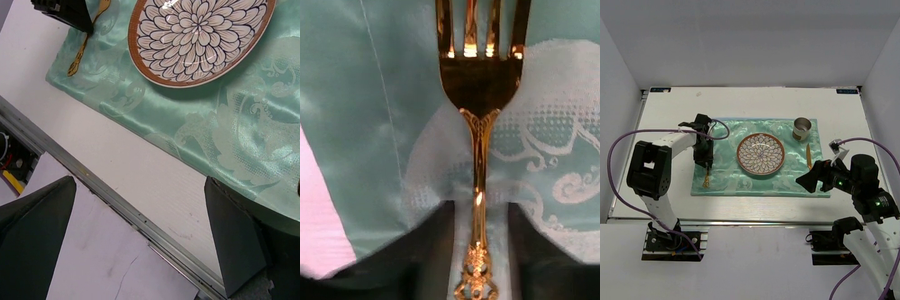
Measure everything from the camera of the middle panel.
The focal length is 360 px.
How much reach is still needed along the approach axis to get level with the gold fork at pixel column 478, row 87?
Around 1 centimeter to go.
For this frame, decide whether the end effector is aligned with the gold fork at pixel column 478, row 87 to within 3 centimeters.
no
